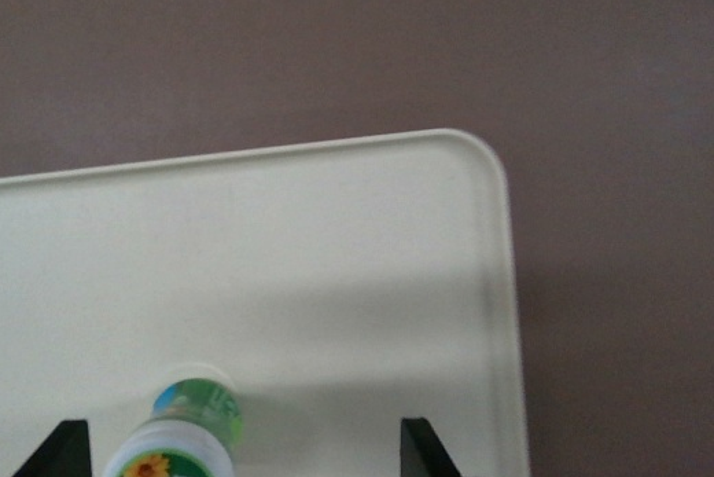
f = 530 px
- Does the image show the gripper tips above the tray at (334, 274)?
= no
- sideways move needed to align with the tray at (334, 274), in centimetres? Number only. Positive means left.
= -3.8
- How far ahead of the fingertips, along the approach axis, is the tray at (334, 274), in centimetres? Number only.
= 13.9
